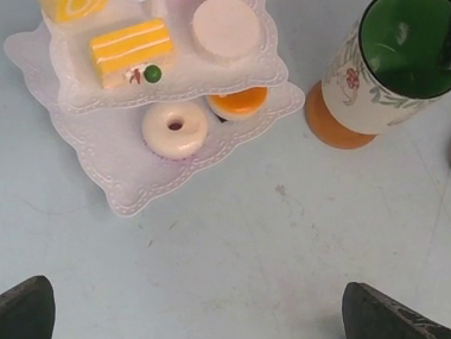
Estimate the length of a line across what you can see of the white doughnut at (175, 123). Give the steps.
True size ~ 6.7 cm
Opposite edges: (143, 130), (207, 130)
Size in pixels = 207 - 143 = 64 px
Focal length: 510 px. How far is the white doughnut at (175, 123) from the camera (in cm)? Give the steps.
Distance = focal length * true size / size in pixels = 510 * 6.7 / 64 = 53.4 cm
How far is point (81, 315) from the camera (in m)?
0.513
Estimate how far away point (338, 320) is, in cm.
53.1
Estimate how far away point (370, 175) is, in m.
0.570
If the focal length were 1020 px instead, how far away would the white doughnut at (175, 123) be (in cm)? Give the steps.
Distance = focal length * true size / size in pixels = 1020 * 6.7 / 64 = 106.8 cm
